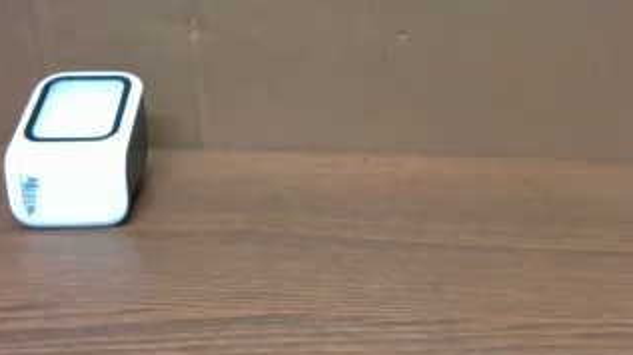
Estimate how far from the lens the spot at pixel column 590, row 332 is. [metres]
~0.383 m.
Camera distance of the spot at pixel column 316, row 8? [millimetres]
~582 mm.
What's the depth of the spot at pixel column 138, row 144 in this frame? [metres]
~0.547 m.
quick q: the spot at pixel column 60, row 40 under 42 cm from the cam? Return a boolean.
False
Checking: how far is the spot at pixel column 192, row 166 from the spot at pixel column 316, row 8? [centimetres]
~18.5 cm.
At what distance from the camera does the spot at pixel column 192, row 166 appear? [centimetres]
~61.4 cm.
